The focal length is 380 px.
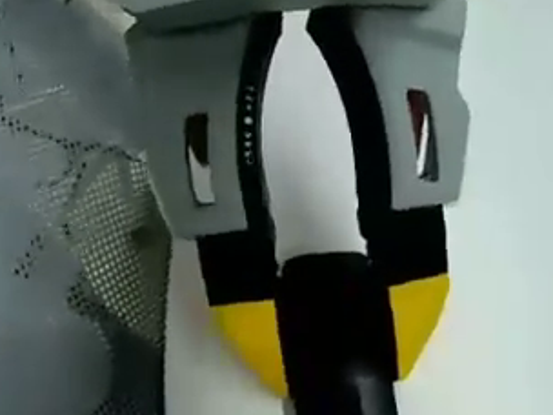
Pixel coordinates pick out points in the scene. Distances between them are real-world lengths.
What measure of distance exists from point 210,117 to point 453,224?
0.132m

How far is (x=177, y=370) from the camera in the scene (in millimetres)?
151

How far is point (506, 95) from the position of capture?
24.0 cm

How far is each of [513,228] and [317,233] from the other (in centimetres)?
10.2

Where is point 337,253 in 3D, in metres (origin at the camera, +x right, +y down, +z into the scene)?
(0.025, 0.019, 0.159)

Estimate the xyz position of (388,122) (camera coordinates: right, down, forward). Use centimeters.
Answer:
(2.9, -2.4, 10.1)

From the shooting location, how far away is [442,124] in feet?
0.330

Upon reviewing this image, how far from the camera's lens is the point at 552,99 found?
24.0 centimetres

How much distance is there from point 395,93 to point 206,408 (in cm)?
13.4

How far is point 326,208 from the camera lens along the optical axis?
0.189 metres

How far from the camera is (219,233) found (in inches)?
4.43

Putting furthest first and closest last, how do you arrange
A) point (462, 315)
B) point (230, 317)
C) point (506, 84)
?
1. point (506, 84)
2. point (462, 315)
3. point (230, 317)

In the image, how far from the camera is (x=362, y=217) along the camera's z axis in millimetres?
116

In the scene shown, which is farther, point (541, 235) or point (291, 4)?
point (541, 235)

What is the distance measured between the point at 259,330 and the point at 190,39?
0.295ft

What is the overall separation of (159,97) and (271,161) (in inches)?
4.57

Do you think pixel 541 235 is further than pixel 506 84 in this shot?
No

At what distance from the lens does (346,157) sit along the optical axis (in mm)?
209

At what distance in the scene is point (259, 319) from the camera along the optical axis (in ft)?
0.387

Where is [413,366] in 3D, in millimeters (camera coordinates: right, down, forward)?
(55, 63, 138)

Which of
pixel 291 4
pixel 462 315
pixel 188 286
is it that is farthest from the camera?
pixel 188 286

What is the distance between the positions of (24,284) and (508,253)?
252mm
